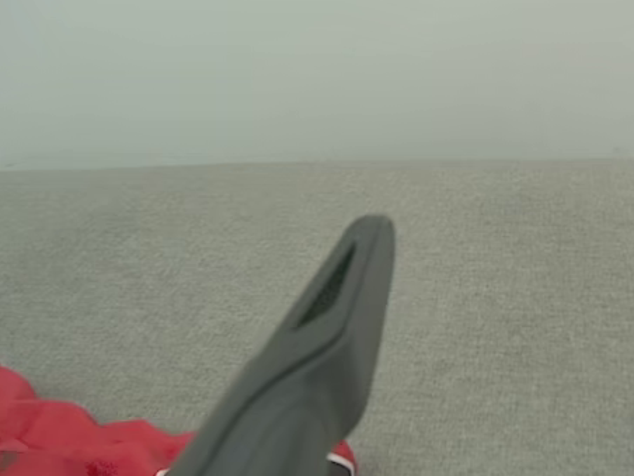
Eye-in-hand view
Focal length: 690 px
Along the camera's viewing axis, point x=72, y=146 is 36.6 inches out.
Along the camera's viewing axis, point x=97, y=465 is 12.0 inches out.
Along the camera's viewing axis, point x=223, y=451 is 3.0 inches out.
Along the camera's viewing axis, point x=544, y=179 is 18.7 inches out.
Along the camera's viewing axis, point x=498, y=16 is 25.0 inches out.
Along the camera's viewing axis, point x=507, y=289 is 14.5 inches out.
